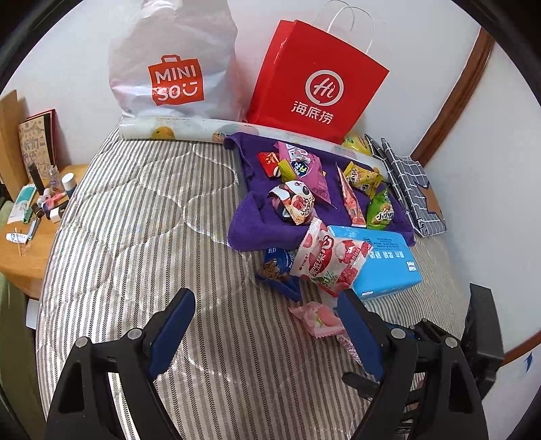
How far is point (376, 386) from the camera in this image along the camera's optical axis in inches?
5.14

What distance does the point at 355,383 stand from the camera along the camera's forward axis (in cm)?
14.5

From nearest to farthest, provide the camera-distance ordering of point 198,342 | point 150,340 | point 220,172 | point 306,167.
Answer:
point 150,340 → point 198,342 → point 306,167 → point 220,172

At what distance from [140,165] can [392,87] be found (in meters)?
0.697

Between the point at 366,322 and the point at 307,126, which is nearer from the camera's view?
the point at 366,322

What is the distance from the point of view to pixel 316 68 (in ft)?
0.972

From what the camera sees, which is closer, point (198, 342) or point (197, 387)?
point (197, 387)

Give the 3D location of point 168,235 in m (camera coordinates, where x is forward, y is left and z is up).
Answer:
(0.218, 0.112, 0.000)

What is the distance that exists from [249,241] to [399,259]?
7.72 inches

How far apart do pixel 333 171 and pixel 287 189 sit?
221 millimetres

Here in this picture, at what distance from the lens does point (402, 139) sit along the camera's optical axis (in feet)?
1.983

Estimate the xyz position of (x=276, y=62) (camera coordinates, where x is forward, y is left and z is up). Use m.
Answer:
(0.285, -0.018, 0.317)

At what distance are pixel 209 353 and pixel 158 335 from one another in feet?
0.367

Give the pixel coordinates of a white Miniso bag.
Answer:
(176, 64)

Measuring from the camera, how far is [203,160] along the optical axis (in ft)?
1.023

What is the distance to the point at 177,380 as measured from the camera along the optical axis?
135 millimetres

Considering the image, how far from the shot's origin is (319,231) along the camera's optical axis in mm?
217

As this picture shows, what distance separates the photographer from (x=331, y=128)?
16.45 inches

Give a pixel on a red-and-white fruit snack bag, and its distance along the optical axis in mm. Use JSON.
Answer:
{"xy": [329, 260], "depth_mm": 193}

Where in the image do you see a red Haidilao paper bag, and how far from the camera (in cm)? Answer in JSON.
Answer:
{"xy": [318, 84], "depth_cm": 32.7}
